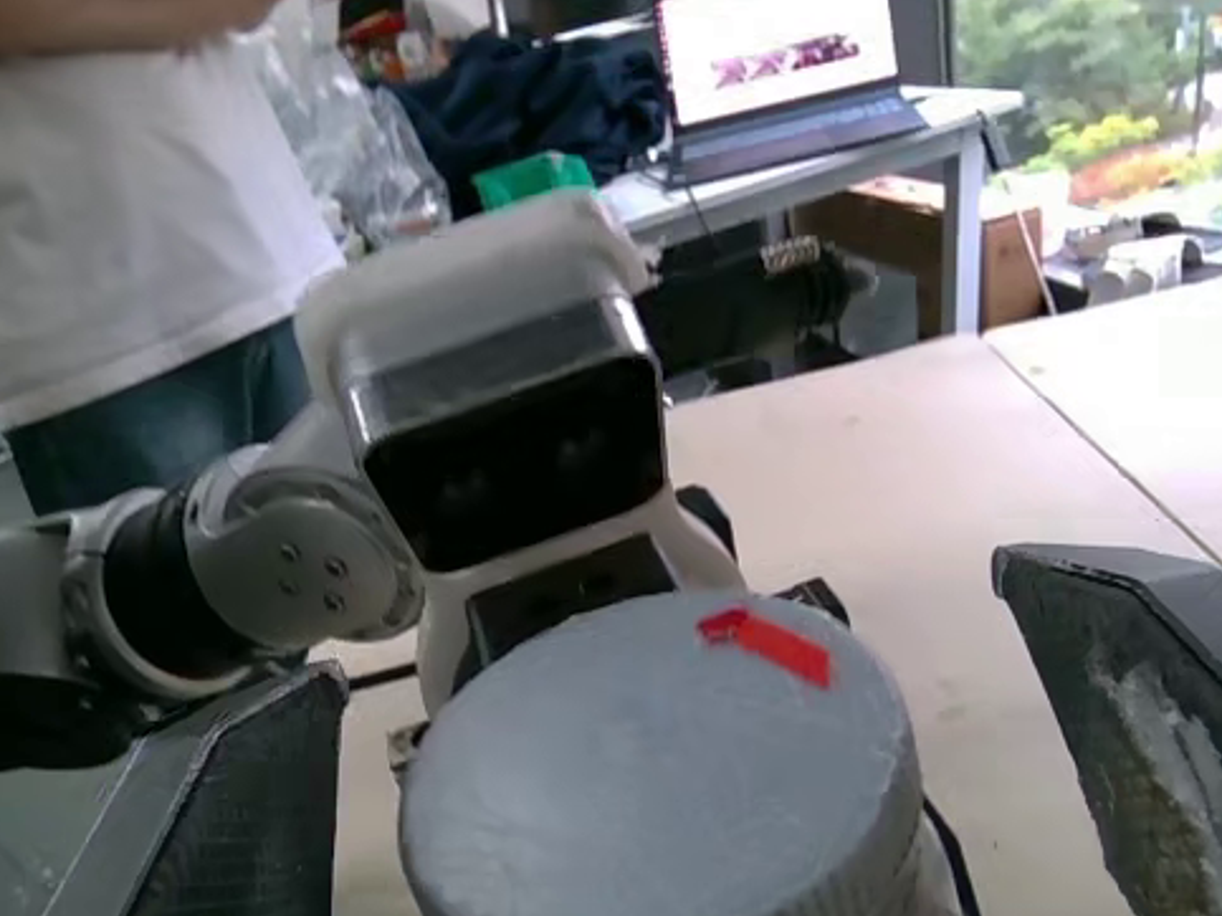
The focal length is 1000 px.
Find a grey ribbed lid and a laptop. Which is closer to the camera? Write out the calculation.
Grey ribbed lid: at (656, 826), depth ≈ 8.1 cm
Laptop: at (780, 79), depth ≈ 136.1 cm
Comparison: 8.1 < 136.1
Closer to the camera: grey ribbed lid
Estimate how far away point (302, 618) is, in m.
0.27
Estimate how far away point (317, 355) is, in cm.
13.4
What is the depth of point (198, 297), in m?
0.97
